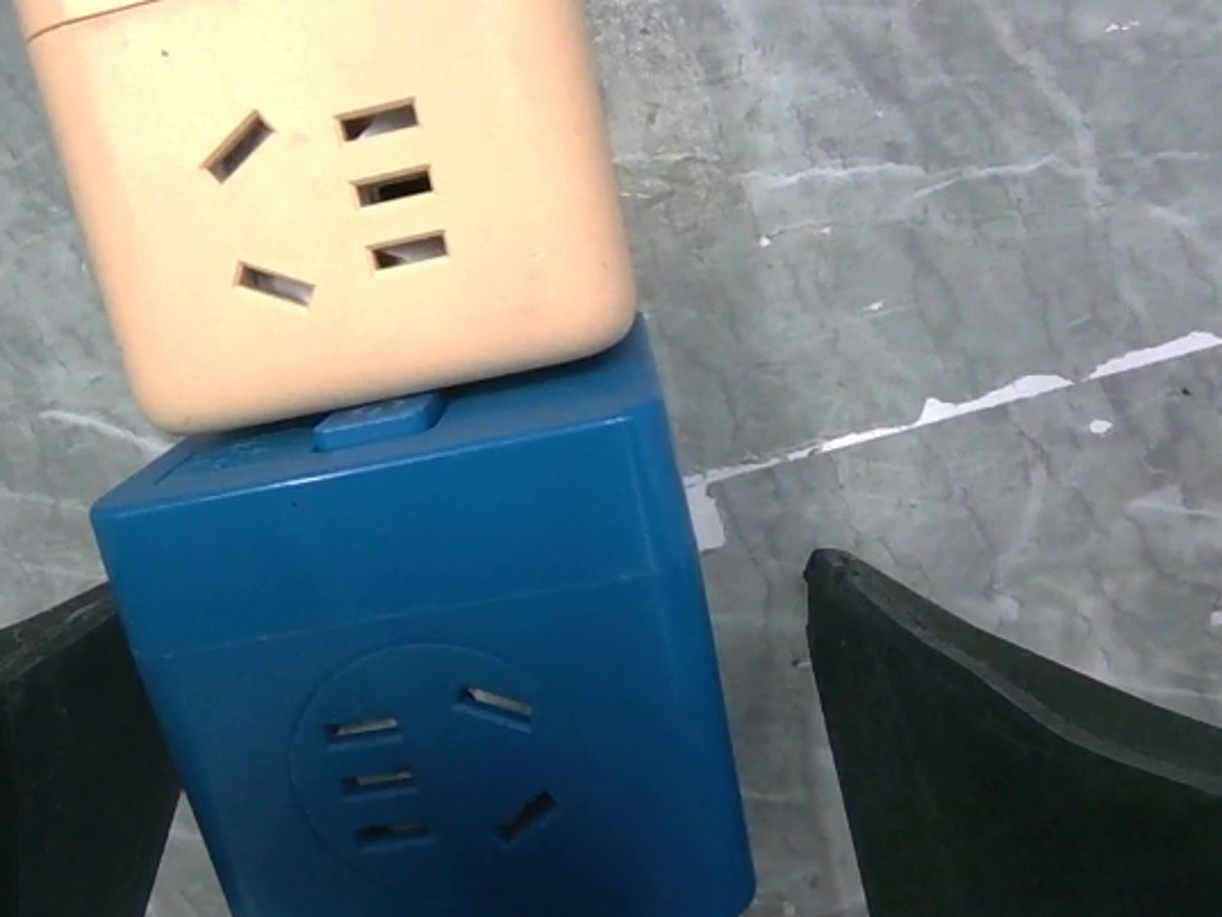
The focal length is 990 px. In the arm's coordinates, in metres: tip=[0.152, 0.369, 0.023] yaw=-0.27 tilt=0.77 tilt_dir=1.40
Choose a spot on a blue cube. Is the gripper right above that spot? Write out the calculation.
Blue cube: pixel (406, 567)
Where the gripper would land: (509, 571)
Offset right in the image ≈ -0.003 m
Offset up in the image ≈ 0.013 m
Image right, in the arm's axes = (cos(yaw), sin(yaw)) = (cos(-0.27), sin(-0.27)) = (0.964, -0.267)
Image up, in the arm's axes = (-sin(yaw), cos(yaw)) = (0.267, 0.964)
Move = offset right * image right + offset up * image up = -0.003 * (0.964, -0.267) + 0.013 * (0.267, 0.964) = (0.001, 0.013) m
Goal = tip + move = (0.152, 0.369) + (0.001, 0.013) = (0.153, 0.382) m
Length of the move = sqrt(0.001^2 + 0.013^2) = 0.013 m
Lined up (within 0.02 m)? 0.013 < 0.02, so yes
